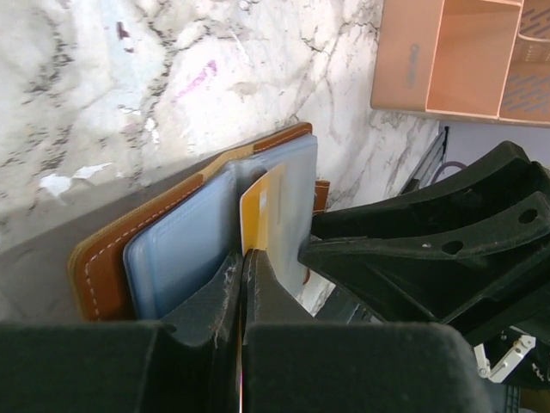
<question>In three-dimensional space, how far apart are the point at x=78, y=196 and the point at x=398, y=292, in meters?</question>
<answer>The estimated distance from the point at x=398, y=292 to the point at x=78, y=196 is 0.167 meters.</answer>
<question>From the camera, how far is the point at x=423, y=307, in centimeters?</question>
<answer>Measured from the camera, the point at x=423, y=307 is 20.0 centimeters away.</answer>
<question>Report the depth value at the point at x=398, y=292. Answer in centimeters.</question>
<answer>The camera is separated from the point at x=398, y=292 by 20.4 centimeters.</answer>
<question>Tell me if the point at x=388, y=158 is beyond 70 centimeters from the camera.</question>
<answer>No</answer>
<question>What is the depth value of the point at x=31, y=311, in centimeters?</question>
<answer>Looking through the camera, the point at x=31, y=311 is about 9.6 centimeters away.</answer>
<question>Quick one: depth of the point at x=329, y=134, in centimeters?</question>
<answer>In this image, the depth of the point at x=329, y=134 is roughly 24.3 centimeters.</answer>
